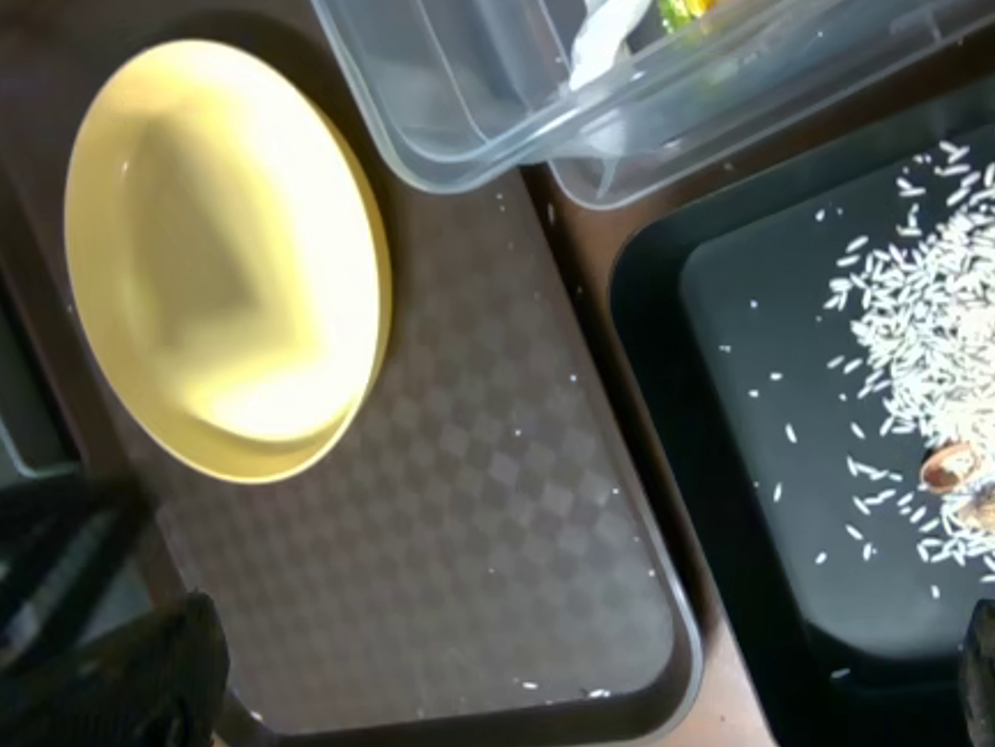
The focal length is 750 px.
How far past the fingertips, in the pointing direction, is the black tray located at x=724, y=273? Reply in plain English. Answer: Along where the gripper points, the separation between its tips and the black tray located at x=724, y=273 is 16.5 centimeters.
Shift the hand to face the black tray located at x=724, y=273: how much over and up or down? Reply in plain English. Answer: The end effector points straight at the black tray located at x=724, y=273 after shifting 4.5 centimeters to the right and 0.5 centimeters up.
